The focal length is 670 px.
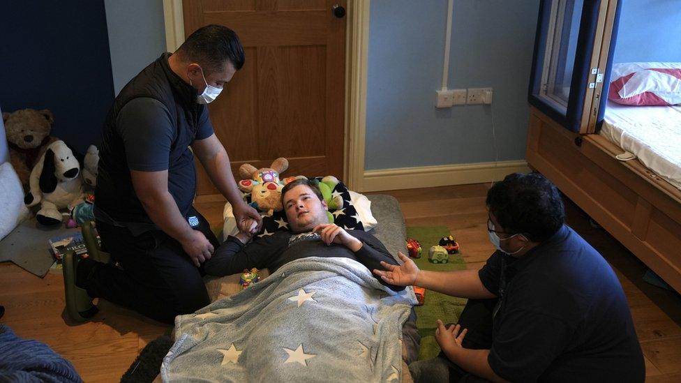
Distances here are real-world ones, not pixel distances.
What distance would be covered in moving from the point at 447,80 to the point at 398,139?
0.40 metres

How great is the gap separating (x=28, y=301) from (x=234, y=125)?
4.18ft

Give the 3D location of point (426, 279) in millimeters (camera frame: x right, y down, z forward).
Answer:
(279, 284, 2150)

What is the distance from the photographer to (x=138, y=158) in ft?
6.91

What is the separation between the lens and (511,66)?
3.50 meters

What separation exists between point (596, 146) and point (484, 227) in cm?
67

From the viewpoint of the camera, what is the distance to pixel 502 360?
1728 mm

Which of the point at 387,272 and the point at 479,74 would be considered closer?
the point at 387,272

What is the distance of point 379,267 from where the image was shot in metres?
2.32

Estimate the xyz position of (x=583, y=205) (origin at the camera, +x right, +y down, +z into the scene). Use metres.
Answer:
(1.10, 0.06, 3.02)

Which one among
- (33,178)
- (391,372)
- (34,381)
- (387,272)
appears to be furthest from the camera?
(33,178)

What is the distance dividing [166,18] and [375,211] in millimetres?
1309

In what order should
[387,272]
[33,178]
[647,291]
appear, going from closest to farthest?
[387,272] < [647,291] < [33,178]

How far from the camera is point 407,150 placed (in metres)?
3.60

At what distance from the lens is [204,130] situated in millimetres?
2477

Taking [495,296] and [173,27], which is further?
[173,27]

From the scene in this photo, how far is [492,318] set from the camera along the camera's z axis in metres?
2.03

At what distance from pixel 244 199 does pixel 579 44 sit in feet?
5.15

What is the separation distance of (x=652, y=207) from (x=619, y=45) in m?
1.06

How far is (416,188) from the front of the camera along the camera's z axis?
3.69m

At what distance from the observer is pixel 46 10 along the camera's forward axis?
3.41m

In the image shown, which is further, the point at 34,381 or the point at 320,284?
the point at 320,284

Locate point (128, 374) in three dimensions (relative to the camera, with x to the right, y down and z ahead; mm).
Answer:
(-686, 590, 2146)
